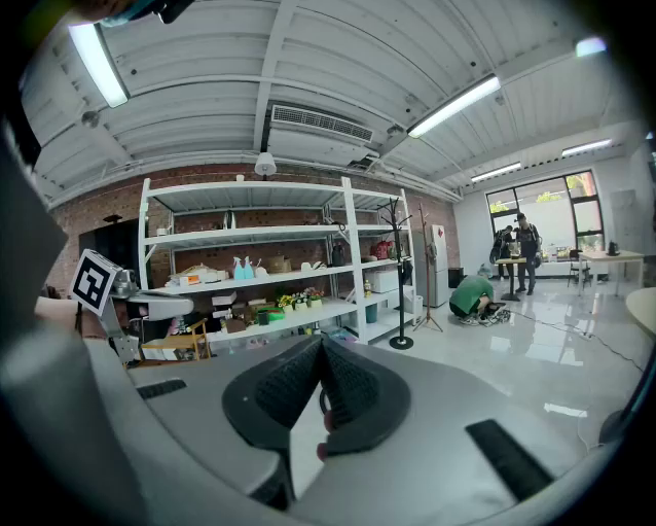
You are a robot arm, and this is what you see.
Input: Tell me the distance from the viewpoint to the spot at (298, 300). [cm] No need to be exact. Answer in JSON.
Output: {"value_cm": 156}
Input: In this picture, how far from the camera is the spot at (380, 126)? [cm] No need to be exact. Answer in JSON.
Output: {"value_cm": 170}
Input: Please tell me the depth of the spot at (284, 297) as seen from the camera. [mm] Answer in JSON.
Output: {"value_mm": 1564}
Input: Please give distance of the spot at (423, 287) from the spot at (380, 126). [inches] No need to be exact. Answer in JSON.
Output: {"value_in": 107}
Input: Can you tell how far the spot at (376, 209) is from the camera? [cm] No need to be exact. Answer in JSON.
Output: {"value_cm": 248}
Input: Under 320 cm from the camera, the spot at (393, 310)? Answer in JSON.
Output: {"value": true}
